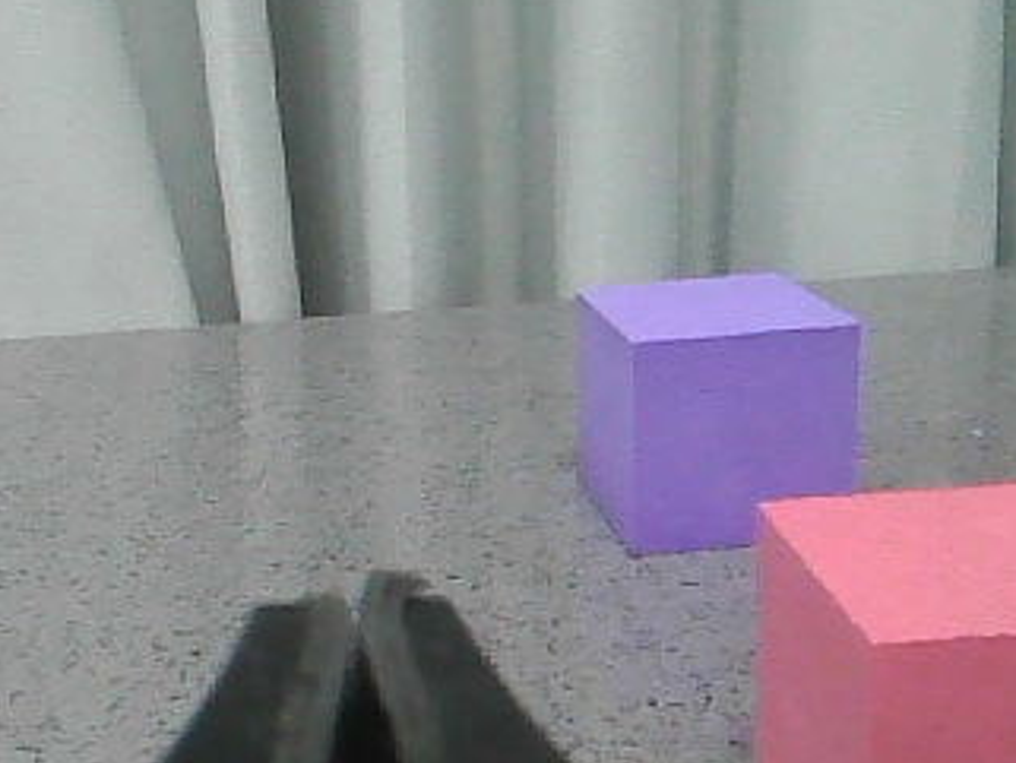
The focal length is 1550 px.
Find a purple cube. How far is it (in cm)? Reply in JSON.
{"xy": [713, 381], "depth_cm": 40.4}
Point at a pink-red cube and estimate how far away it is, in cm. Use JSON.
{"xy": [1001, 720], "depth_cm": 24.4}
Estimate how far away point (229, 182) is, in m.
0.66
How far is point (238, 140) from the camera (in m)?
0.66
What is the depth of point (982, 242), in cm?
68.9
